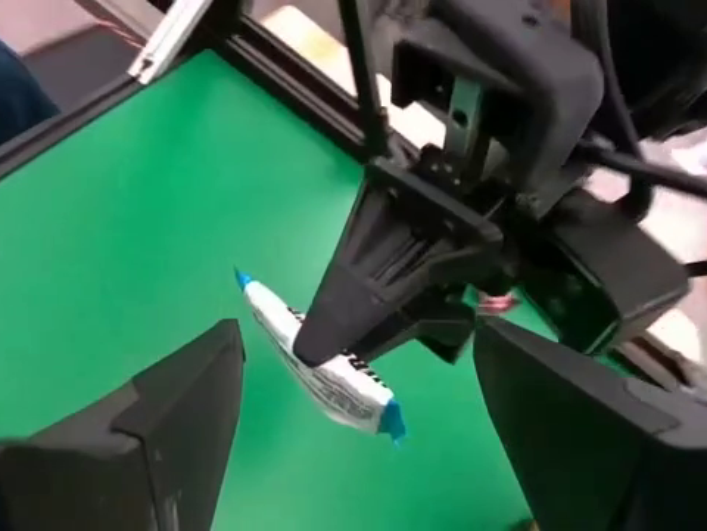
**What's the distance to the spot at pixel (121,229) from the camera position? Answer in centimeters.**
34.9

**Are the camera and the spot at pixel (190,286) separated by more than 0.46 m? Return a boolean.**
False

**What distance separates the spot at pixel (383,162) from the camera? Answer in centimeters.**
18.4

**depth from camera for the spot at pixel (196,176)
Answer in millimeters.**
416

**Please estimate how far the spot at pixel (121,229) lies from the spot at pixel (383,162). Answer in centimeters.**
25.0

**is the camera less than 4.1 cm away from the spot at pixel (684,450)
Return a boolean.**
False

